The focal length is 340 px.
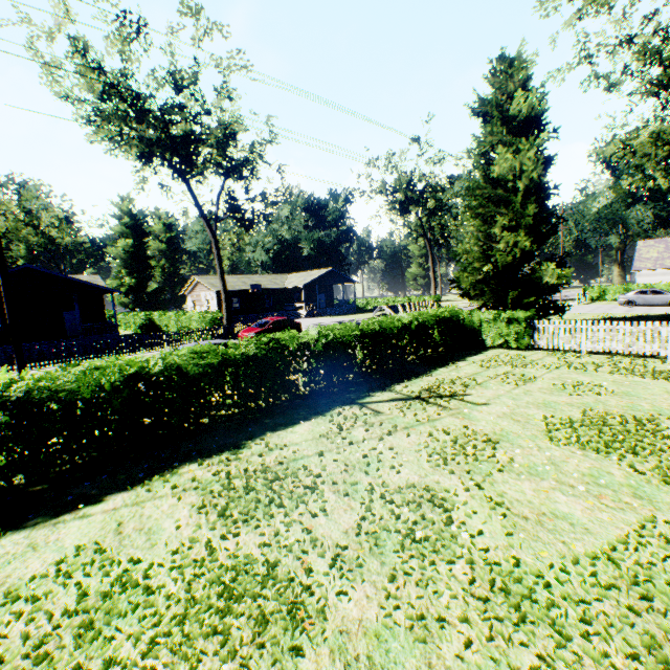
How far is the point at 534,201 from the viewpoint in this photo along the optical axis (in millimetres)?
20281

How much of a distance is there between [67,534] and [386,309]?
121 ft

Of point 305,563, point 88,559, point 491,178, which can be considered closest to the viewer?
point 305,563

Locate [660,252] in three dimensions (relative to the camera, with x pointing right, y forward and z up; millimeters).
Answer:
(46393, 47812, 11729)

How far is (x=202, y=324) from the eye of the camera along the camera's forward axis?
25734mm

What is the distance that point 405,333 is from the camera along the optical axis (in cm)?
1388

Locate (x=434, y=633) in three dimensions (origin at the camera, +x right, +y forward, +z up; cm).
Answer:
(93, 310, -277)

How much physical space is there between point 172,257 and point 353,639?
81.1 metres

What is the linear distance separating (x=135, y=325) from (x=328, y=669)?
1787 inches

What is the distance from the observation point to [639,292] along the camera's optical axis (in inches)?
1207

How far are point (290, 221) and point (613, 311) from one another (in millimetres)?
55483

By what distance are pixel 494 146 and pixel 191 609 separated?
80.6 ft

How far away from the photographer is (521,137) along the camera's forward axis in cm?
1945

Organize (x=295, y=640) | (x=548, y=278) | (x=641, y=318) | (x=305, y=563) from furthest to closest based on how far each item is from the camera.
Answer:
1. (x=641, y=318)
2. (x=548, y=278)
3. (x=305, y=563)
4. (x=295, y=640)

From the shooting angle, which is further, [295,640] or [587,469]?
[587,469]

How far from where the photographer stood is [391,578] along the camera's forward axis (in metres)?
3.68

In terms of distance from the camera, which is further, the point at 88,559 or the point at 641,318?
the point at 641,318

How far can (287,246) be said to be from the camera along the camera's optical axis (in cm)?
6412

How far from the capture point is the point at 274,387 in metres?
9.27

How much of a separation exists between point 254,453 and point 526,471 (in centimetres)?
505

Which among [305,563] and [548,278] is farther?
[548,278]

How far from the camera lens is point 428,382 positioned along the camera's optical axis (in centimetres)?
1123

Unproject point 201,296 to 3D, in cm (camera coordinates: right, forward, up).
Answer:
(-1822, 4572, 521)
